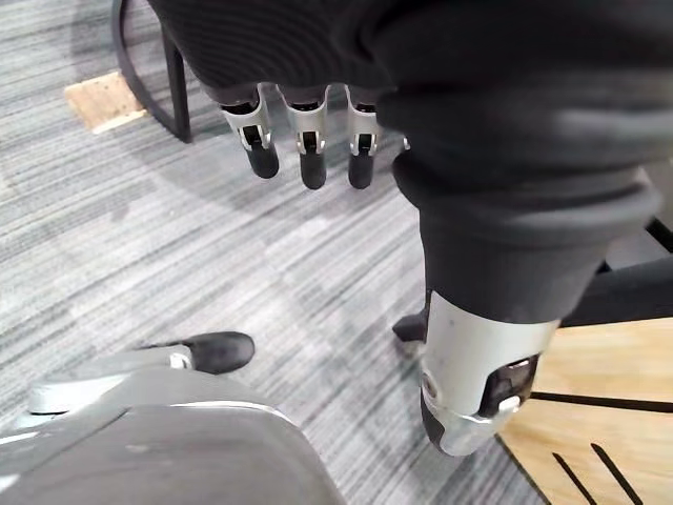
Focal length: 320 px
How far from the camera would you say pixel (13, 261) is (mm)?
roughly 422 mm
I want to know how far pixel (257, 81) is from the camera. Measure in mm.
roughly 89 mm
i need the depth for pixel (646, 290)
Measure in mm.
roughly 241 mm
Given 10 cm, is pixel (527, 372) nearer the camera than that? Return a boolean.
true
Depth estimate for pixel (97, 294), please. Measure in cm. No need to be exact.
roughly 44 cm
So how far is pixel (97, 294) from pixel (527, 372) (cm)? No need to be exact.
roughly 53 cm
